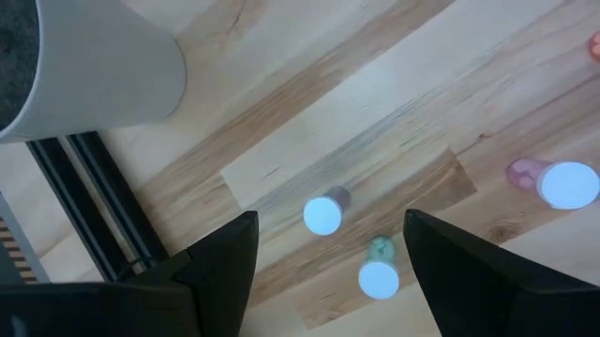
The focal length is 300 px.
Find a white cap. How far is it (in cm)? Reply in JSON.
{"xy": [567, 181], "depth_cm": 16.4}
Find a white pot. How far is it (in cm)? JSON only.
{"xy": [109, 82], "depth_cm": 21.0}
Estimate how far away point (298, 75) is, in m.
0.263
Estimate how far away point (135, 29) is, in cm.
23.1
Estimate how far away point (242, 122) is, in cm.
28.3
